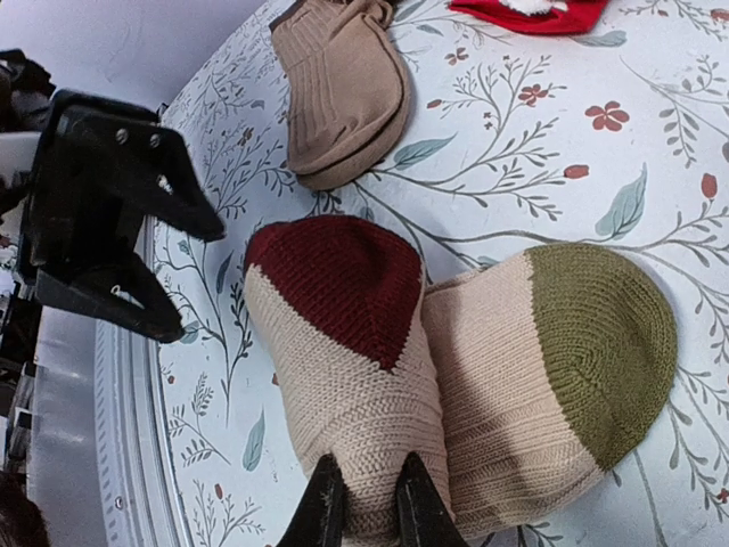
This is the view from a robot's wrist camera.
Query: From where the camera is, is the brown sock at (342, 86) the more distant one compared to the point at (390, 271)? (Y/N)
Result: Y
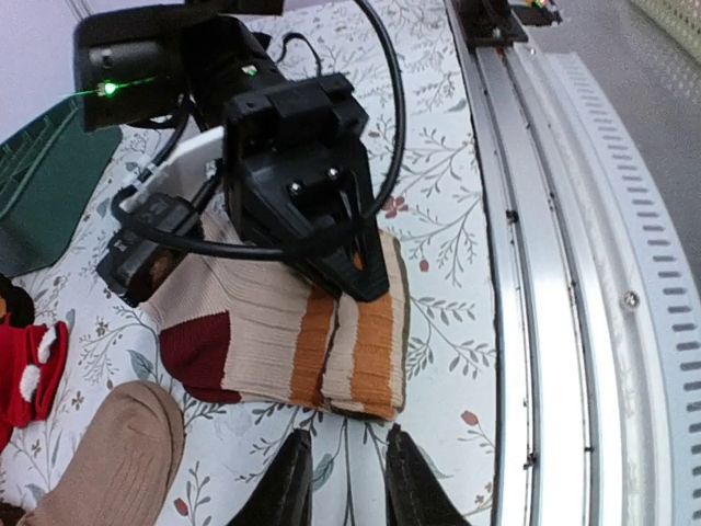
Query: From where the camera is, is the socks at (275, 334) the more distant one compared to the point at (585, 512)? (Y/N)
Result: Y
